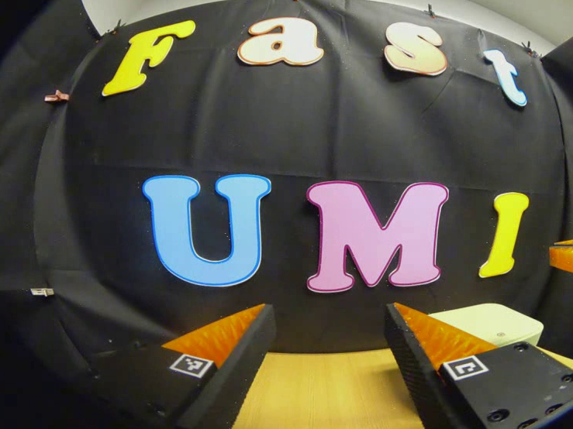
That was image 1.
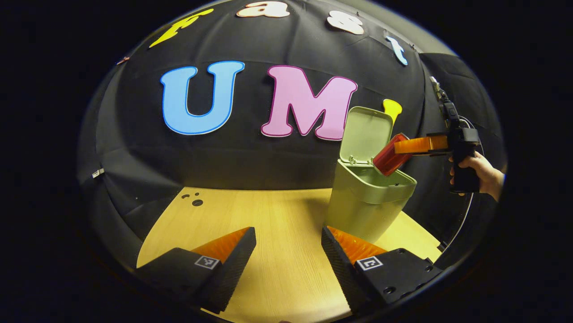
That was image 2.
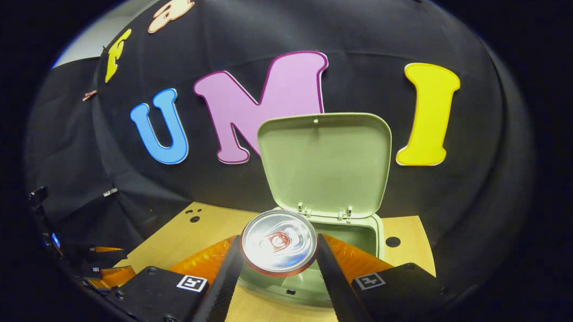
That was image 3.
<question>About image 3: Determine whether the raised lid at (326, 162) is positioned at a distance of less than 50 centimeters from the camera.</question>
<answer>yes</answer>
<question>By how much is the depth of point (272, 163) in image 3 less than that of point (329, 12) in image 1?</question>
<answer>23.5 centimeters</answer>
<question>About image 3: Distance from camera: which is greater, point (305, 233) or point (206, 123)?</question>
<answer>point (206, 123)</answer>
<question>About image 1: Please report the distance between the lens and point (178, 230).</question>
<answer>about 56.4 centimeters</answer>
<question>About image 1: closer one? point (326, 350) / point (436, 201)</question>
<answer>point (436, 201)</answer>
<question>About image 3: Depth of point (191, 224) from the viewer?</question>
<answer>about 63.6 centimeters</answer>
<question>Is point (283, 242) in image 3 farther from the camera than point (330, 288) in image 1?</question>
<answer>no</answer>
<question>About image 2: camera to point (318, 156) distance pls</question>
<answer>about 59.2 centimeters</answer>
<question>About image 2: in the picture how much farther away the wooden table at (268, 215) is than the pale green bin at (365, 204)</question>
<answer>about 25.6 centimeters</answer>
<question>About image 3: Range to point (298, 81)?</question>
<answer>about 32.2 centimeters</answer>
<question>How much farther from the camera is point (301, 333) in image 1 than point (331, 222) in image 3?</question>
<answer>35.1 centimeters</answer>
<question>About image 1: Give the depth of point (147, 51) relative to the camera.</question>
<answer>about 56.3 centimeters</answer>
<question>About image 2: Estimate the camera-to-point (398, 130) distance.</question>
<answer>about 56.4 centimeters</answer>
